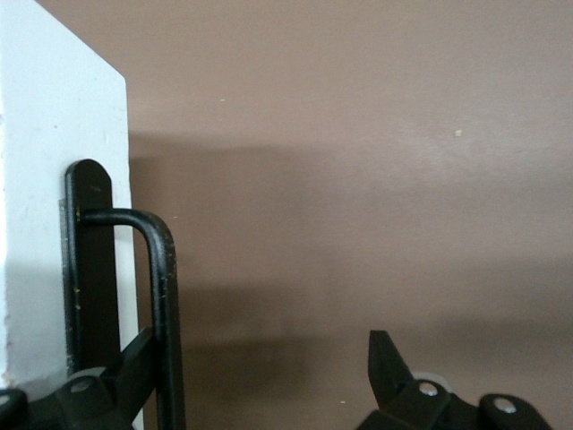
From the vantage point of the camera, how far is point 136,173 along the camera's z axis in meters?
0.303

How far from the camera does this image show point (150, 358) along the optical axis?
137mm

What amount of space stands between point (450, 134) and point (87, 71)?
263 mm

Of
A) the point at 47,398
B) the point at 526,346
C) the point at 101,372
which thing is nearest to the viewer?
the point at 47,398

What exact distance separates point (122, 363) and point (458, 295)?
25.6 cm

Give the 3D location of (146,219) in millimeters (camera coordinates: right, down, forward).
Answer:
(-58, 0, 141)

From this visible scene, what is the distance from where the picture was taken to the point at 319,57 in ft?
0.977

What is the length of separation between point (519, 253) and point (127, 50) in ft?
1.245

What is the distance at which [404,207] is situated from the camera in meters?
0.288

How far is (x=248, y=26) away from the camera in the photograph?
30.3cm

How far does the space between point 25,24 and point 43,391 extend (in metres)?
0.137

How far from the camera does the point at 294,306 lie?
29.0 centimetres

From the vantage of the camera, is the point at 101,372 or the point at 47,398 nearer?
the point at 47,398

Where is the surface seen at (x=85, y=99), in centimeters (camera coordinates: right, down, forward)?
(-9.4, -5.5, 15.9)

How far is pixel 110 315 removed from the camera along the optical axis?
151 millimetres

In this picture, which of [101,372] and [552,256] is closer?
[101,372]

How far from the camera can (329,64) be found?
0.297m

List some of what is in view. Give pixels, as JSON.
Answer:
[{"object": "black wire handle", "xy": [162, 296]}]
